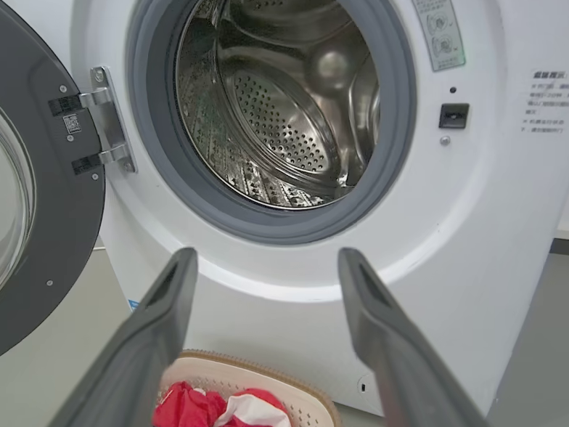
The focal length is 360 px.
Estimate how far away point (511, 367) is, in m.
0.640
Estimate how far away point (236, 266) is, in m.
0.533
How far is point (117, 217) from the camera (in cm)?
56.5
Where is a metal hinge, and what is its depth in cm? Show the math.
Location: (98, 101)
Opposite edges: (90, 71), (116, 163)
Size in the image = √((116 − 90)² + (163 − 71)²) = 96 px
Physical size ≈ 12.0 cm
Depth = focal length × physical size ÷ size in the image = 360 × 12.0 ÷ 96 = 45.0 cm
